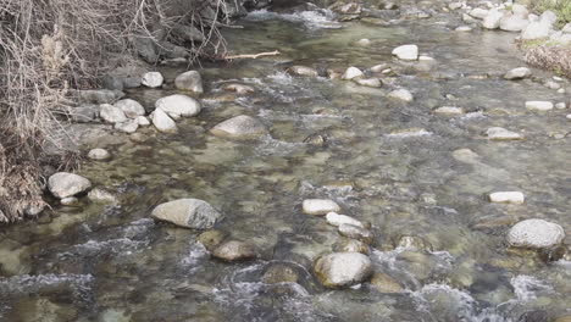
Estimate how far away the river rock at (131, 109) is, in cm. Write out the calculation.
Opposite edges: (114, 103), (145, 113)
Actual size ~ 41.4 cm
Size in pixels = sqrt((145 - 114)**2 + (113 - 103)**2) = 33 px
Focal length ~ 600 px
Distance = focal length * actual size / size in pixels = 600 * 41.4 / 33 = 752.7 cm
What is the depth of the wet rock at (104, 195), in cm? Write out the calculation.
Opposite edges: (87, 195), (118, 200)
Actual size ~ 29.5 cm
Size in pixels = sqrt((118 - 87)**2 + (200 - 195)**2) = 31 px
Distance = focal length * actual size / size in pixels = 600 * 29.5 / 31 = 571.0 cm
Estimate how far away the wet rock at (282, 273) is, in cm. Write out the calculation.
Opposite edges: (261, 276), (298, 274)
Actual size ~ 27.6 cm
Size in pixels = sqrt((298 - 261)**2 + (276 - 274)**2) = 37 px
Distance = focal length * actual size / size in pixels = 600 * 27.6 / 37 = 447.6 cm
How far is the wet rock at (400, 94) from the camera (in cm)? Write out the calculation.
Opposite edges: (388, 93), (413, 100)
Actual size ~ 37.5 cm
Size in pixels = sqrt((413 - 388)**2 + (100 - 93)**2) = 26 px
Distance = focal length * actual size / size in pixels = 600 * 37.5 / 26 = 865.4 cm
